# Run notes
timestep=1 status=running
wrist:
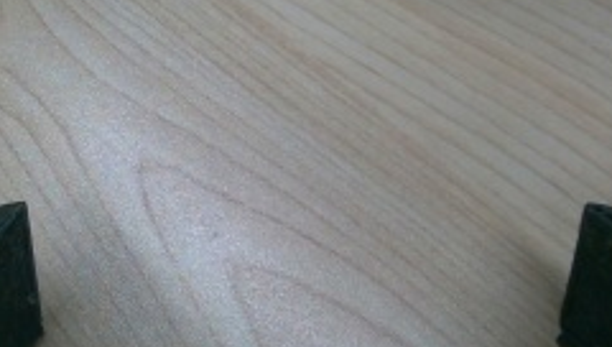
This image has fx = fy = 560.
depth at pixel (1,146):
0.106m.
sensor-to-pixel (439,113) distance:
0.119m.
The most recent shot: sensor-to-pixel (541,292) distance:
0.102m.
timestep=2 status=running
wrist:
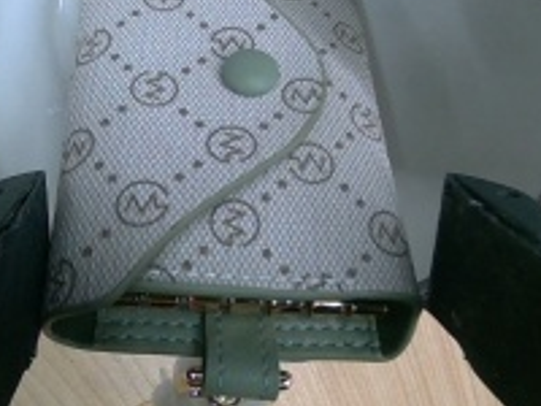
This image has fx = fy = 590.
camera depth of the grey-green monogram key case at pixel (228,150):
0.092m.
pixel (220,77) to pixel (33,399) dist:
0.135m.
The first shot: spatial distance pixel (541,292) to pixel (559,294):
0.003m.
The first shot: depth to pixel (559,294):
0.101m.
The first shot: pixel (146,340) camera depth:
0.091m.
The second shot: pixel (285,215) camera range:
0.090m.
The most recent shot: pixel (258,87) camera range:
0.097m.
